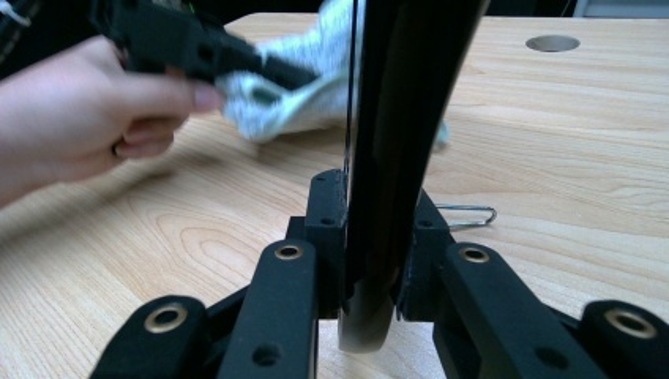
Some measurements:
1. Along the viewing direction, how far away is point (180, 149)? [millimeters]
Approximately 315 mm.
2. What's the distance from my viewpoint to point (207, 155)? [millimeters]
299 mm, roughly.
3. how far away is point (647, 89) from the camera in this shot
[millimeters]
Estimated at 269 mm.
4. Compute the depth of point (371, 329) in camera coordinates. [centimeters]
The depth is 9.5 cm.
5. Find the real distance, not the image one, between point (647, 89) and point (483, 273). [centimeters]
Close to 31.3 cm.
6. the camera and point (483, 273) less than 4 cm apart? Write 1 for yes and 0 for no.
0
